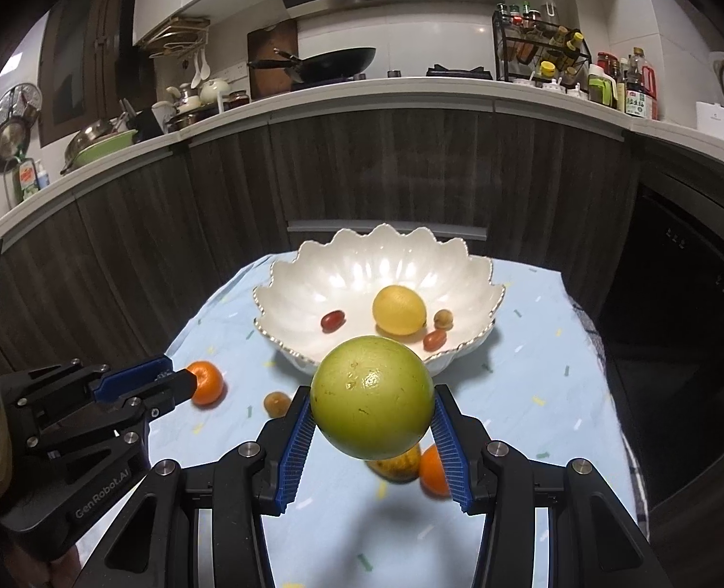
Check whether the surface at column 324, row 206 lies at a greater depth than the surface at column 305, row 286.
Options: No | Yes
Answer: Yes
Guess how far the surface at column 299, row 283 is from the lens.
Options: 10.3 in | 15.7 in
Answer: 15.7 in
The surface at column 131, row 398 closer than 2.1 in to the lens?
Options: Yes | No
Answer: No
How much extra depth does the surface at column 433, row 73 have over the surface at column 482, row 451?
Options: 23.9 in | 46.9 in
Answer: 23.9 in
